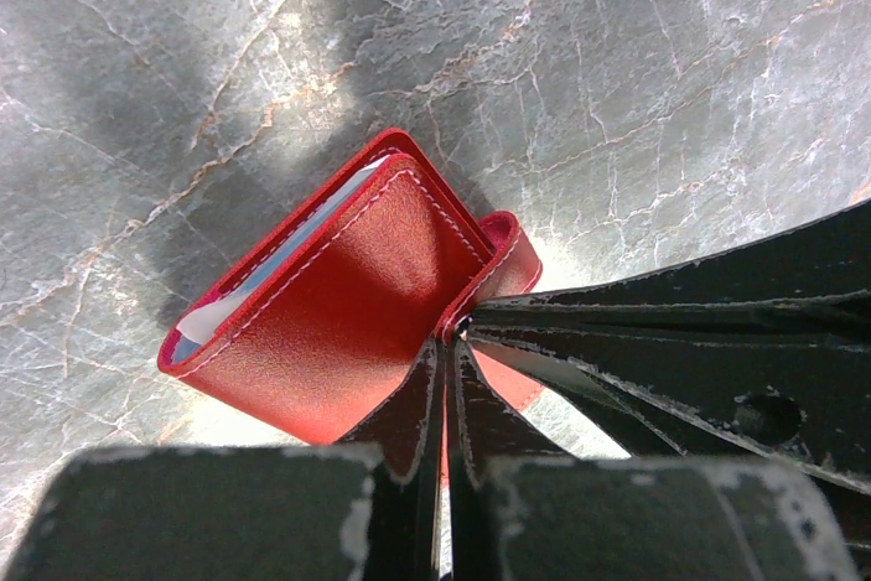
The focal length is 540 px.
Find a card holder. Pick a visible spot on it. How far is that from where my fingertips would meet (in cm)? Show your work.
Where the fingertips would meet: pixel (446, 352), depth ≈ 14.9 cm
Card holder: pixel (369, 271), depth ≈ 12.5 cm
Forward = object depth - fingertip depth = 12.5 - 14.9 = -2.4 cm
Right of the fingertips ≈ -1.7 cm
Down from the fingertips ≈ -2.2 cm
Total distance = sqrt(forward^2 + right^2 + down^2) = sqrt((-2.4)^2 + (-1.7)^2 + (-2.2)^2) = 3.7 cm
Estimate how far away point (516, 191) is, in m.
0.157
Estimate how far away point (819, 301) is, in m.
0.081
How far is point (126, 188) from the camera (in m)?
0.108
